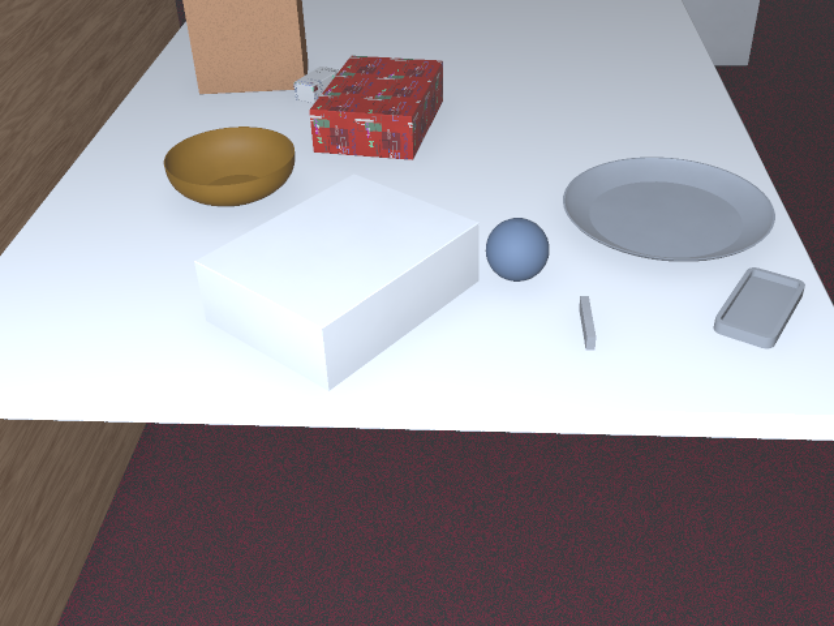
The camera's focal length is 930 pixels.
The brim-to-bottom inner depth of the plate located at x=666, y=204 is 1.7 centimeters.
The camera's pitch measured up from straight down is 54°.
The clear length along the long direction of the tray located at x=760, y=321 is 10.4 centimeters.
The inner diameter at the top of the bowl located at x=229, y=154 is 15.6 centimeters.
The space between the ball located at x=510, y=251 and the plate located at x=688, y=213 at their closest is 6.2 centimeters.
